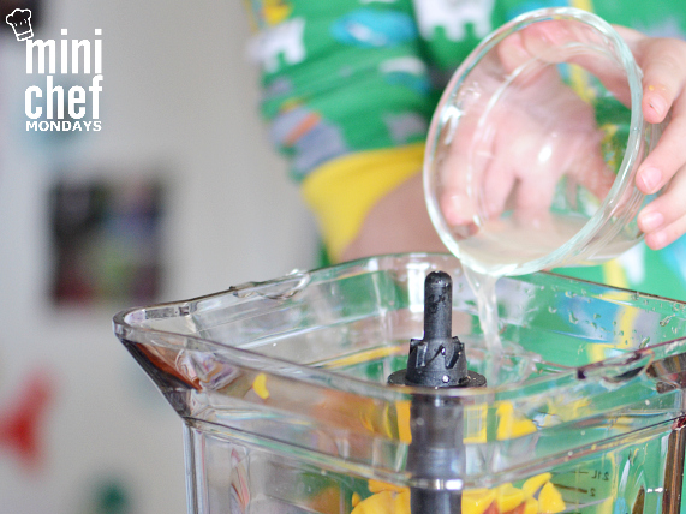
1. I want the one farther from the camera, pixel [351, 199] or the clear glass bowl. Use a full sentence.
In terms of distance to the camera, between pixel [351, 199] and the clear glass bowl the larger belongs to pixel [351, 199].
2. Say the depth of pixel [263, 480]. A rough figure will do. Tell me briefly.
The z-distance from the camera to pixel [263, 480] is 16 inches.
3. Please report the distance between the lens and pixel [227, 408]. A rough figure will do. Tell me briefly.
Looking through the camera, pixel [227, 408] is about 16 inches away.
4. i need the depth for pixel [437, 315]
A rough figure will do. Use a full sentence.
As far as I can tell, pixel [437, 315] is 17 inches from the camera.
